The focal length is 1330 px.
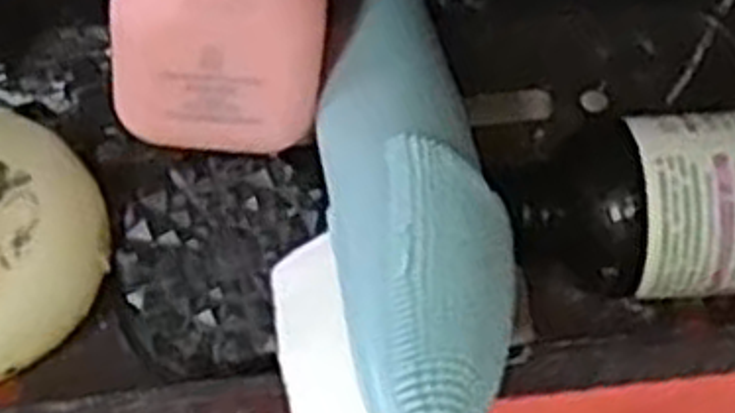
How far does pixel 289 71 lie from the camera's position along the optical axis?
274 millimetres

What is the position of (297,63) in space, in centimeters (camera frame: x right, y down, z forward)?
(-1.4, -2.9, 27.4)

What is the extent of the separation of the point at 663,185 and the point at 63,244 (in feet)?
0.417

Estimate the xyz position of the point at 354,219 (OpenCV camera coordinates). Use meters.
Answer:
(-0.002, 0.002, 0.255)

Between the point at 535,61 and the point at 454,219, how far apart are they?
98 millimetres

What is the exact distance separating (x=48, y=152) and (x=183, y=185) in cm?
3.2

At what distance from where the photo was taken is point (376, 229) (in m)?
0.249

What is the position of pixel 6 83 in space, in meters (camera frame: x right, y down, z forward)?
(-0.091, -0.031, 0.329)

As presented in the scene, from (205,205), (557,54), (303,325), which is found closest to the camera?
(303,325)

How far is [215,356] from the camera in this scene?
0.275m

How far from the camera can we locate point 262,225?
0.287m

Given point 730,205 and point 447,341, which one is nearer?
point 447,341

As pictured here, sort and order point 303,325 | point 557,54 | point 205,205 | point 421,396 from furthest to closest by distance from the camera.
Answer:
point 557,54 > point 205,205 > point 303,325 > point 421,396

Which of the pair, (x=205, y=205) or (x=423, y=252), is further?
(x=205, y=205)

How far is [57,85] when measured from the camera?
328 mm

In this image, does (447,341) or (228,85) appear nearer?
(447,341)

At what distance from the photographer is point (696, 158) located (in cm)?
28.1

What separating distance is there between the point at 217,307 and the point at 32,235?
0.043m

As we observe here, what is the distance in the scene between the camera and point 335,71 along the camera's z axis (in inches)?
11.34

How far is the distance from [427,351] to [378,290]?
0.015m

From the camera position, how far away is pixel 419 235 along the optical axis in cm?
24.3

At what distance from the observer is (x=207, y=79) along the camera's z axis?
10.63 inches
